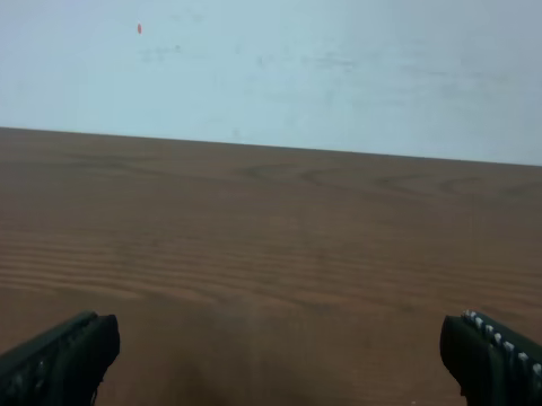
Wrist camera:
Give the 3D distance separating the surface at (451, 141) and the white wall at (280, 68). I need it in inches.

Roughly 12.1 inches in a straight line.

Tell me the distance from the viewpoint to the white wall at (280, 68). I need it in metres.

Maybe 0.555 metres.

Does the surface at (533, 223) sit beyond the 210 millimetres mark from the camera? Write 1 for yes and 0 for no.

1

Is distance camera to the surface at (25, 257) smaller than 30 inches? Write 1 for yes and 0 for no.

1

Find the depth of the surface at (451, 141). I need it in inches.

Looks like 23.8 inches.

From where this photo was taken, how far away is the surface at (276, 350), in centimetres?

Approximately 28.1 centimetres.

